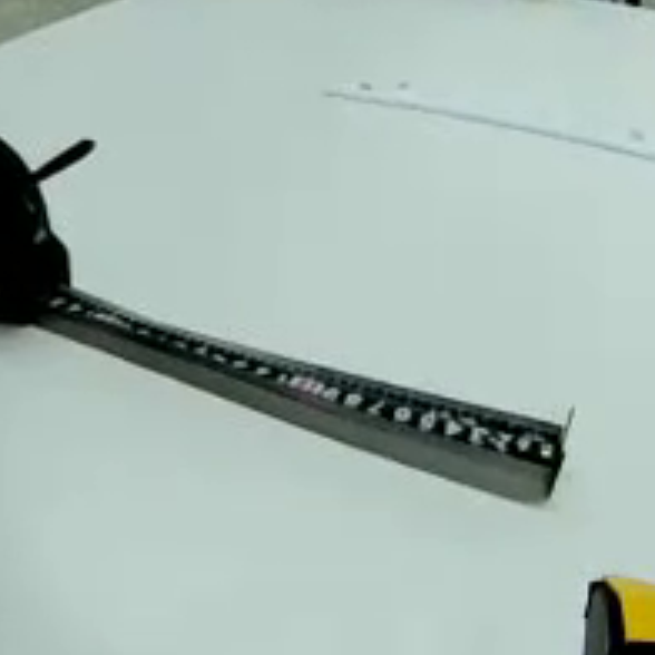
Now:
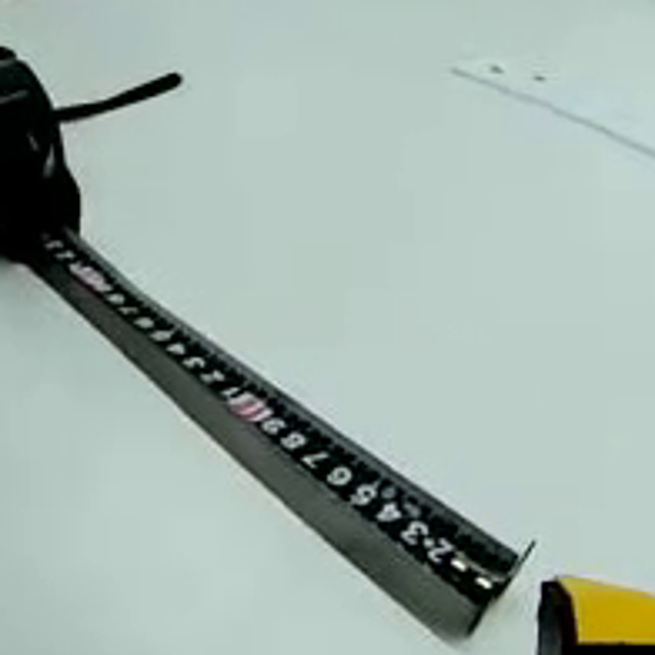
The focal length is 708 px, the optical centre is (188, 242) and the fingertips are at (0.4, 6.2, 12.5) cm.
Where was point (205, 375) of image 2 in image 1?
[252, 374]
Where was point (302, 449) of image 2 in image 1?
[363, 404]
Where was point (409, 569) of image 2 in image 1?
[486, 463]
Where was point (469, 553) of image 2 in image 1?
[526, 434]
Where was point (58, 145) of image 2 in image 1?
[43, 207]
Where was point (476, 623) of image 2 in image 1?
[552, 484]
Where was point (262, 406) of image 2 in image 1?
[313, 382]
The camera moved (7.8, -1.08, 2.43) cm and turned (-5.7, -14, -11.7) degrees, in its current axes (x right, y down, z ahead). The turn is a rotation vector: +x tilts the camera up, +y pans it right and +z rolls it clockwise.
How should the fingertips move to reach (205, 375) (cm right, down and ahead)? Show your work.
Match in image 1: (252, 374)
Lens distortion: small
Without the rotation = (252, 374) rotated by (5.7, 14, 11.7) degrees = (408, 336)
Shift in x = 408 - 205 = 203 px
Pixels from centre = 408 - 188 = 220 px
Depth = (focal length * move right - pixels from centre * move ahead) / shift = (708 * 7.8 - 220 * 2.43) / 203 = (5522.4 - 534.6) / 203 = 4987.8 / 203 = 24.6 cm
Right of the camera = (x - centre x) * depth / focal length = (205 - 188) * 24.6 / 708 = 0.6 cm
Down from the camera = (y - centre y) * depth / focal length = (375 - 242) * 24.6 / 708 = 4.6 cm
From the fingertips = (right, down, depth) - fingertips = (0.6, 4.6, 24.6) - (0.4, 6.2, 12.5) = (0.2, -1.6, 12.1) cm
Would closing now pinch that exact spot? no
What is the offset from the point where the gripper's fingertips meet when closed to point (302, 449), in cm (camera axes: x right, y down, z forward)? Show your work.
Match in image 1: (363, 404)
Lens distortion: small
Without the rotation = (363, 404) rotated by (5.7, 14, 11.7) degrees = (522, 395)
Shift in x = 522 - 302 = 220 px
Pixels from centre = 522 - 188 = 334 px
Depth = (focal length * move right - pixels from centre * move ahead) / shift = (708 * 7.8 - 334 * 2.43) / 220 = (5522.4 - 811.62) / 220 = 4710.78 / 220 = 21.4 cm
Right of the camera ~ 3.6 cm
Down from the camera ~ 6.5 cm
From the fingertips = (right, down, depth) - fingertips = (3.6, 6.5, 21.4) - (0.4, 6.2, 12.5) = (3.2, 0.3, 8.9) cm
Would closing now pinch that exact spot? no
